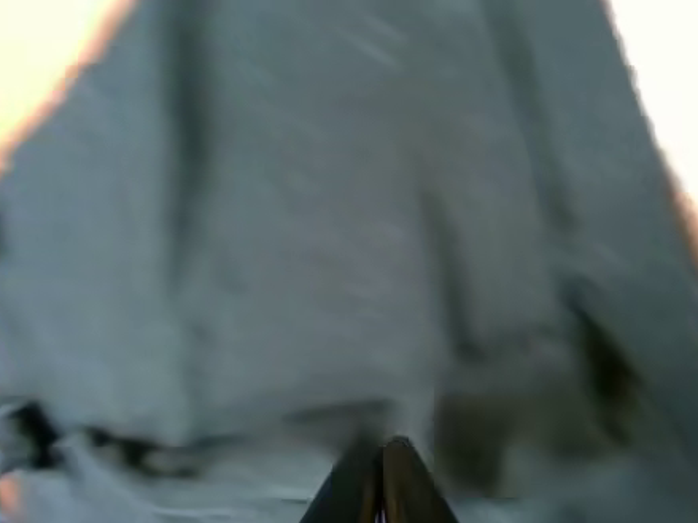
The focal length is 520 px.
Q1. How far is the grey garment at pixel x=336, y=196 from the end effector fingertips? Use a full sentence.
A1. The gap from the gripper tips to the grey garment at pixel x=336, y=196 is around 7.2 centimetres.

